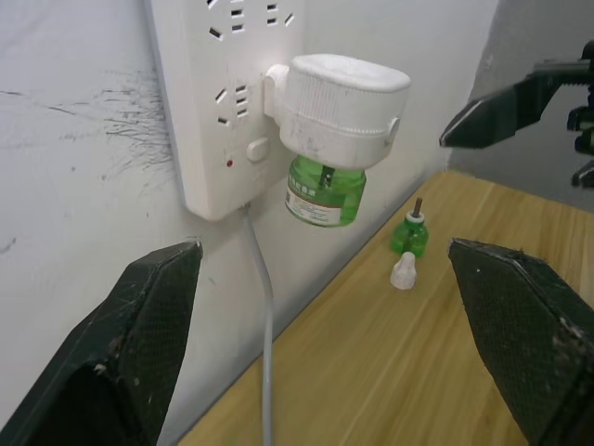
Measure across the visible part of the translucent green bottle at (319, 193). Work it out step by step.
True span: about 3.7 cm
Edges: (287, 185), (359, 203)
Apparent span = sqrt((359 - 287)^2 + (203 - 185)^2) = 74 px
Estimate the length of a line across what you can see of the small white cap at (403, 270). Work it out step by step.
True span: about 3.6 cm
Edges: (403, 254), (403, 290)
Apparent span = 290 - 254 = 36 px
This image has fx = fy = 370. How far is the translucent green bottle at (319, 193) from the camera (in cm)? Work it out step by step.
Depth = focal length * true span / apparent span = 370 * 3.7 / 74 = 18.5 cm
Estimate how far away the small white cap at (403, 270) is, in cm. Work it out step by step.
Depth = focal length * true span / apparent span = 370 * 3.6 / 36 = 37.0 cm
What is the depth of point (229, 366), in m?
0.300
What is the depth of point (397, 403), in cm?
26.5
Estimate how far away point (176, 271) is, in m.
0.084
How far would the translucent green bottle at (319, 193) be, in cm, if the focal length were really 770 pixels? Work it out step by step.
Depth = focal length * true span / apparent span = 770 * 3.7 / 74 = 38.5 cm
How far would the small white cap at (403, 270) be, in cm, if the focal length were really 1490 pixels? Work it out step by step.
Depth = focal length * true span / apparent span = 1490 * 3.6 / 36 = 149.0 cm
